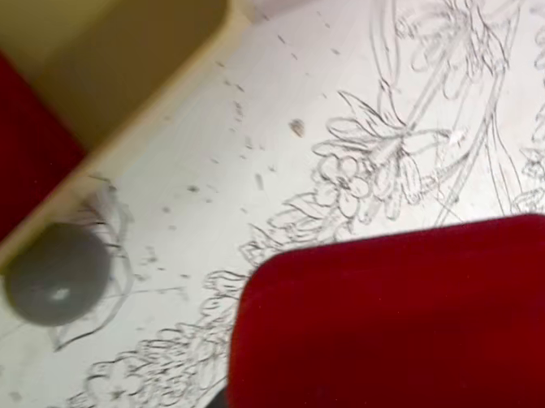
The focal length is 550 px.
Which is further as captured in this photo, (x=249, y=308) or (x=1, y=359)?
(x=1, y=359)

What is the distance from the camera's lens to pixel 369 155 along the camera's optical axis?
20.4cm

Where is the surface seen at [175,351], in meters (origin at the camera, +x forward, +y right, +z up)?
(0.229, -0.031, -0.048)

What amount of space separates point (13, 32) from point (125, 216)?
0.220 feet

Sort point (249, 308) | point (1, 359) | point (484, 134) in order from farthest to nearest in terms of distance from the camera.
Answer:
point (1, 359) → point (484, 134) → point (249, 308)

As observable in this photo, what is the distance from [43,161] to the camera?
0.196m

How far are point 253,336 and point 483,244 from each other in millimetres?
34

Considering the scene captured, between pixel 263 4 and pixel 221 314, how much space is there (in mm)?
107

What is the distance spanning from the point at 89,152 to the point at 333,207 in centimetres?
8.4

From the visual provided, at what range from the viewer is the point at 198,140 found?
20.9 centimetres

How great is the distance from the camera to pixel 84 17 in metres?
0.200

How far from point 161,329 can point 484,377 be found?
0.544 feet

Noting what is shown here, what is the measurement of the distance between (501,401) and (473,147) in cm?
13.8

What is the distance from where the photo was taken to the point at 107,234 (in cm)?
22.0

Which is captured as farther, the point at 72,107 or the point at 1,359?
the point at 1,359

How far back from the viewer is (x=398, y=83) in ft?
0.644

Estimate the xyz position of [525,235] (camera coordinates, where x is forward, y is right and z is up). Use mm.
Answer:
(79, 38, -5)

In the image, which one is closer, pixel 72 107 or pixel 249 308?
pixel 249 308

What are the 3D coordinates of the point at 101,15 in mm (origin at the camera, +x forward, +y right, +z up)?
(200, -54, 60)

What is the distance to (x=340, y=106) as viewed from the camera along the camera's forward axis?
0.201 m

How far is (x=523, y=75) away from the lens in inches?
7.51

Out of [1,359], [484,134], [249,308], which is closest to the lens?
[249,308]

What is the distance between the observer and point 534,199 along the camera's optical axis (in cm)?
20.3
